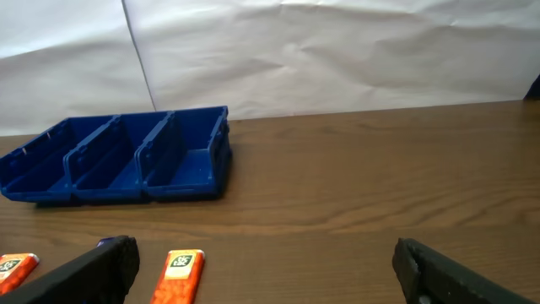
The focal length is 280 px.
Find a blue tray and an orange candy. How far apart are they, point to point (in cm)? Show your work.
Blue tray: at (153, 155), depth ≈ 38.7 cm
Orange candy: at (175, 291), depth ≈ 25.3 cm
Offset in the image plane ≈ 14.6 cm
Depth offset = 38.7 − 25.3 = 13.4 cm
Straight-line distance = √(offset in the image plane² + depth offset²) = √(14.6² + 13.4²) = 19.8 cm
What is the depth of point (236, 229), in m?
0.336
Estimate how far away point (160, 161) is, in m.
0.407
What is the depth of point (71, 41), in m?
0.533
